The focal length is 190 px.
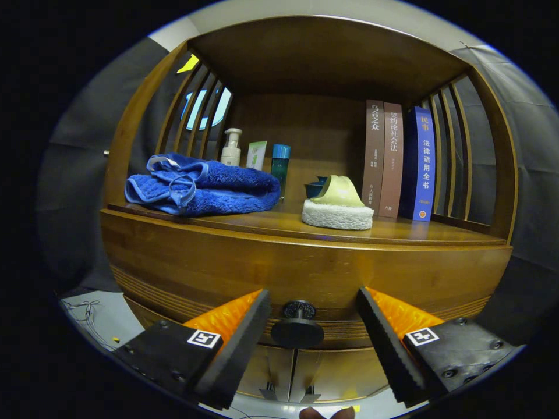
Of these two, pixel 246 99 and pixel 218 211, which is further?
pixel 246 99

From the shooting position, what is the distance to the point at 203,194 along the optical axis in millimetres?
167

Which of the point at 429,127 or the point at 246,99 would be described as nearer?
the point at 429,127

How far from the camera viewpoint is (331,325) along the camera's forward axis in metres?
0.126

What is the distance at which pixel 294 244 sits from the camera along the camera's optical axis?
0.424 feet

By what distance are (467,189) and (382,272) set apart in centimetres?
25.8

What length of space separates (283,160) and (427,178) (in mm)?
291

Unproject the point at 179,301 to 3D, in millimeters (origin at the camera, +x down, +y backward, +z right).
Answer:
(100, -149, -105)

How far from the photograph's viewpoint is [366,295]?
0.364 feet

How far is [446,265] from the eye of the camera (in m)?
0.111

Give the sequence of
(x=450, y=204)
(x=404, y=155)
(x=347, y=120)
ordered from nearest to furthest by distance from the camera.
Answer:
(x=450, y=204) → (x=404, y=155) → (x=347, y=120)

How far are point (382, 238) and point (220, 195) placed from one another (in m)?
0.159

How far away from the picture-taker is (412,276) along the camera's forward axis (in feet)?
0.383

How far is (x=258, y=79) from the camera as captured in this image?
0.390 metres

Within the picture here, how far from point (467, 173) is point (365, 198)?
200 mm

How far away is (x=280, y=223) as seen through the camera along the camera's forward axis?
17.1 cm

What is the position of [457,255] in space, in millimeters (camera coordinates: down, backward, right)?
(47, -109, 155)

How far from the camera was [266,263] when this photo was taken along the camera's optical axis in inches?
5.24

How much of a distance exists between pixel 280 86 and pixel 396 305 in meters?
0.580

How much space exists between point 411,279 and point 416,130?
32.4 cm

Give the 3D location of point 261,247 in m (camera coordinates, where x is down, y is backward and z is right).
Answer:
(0.031, -0.133, -0.014)

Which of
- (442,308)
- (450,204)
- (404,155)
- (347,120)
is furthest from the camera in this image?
(347,120)
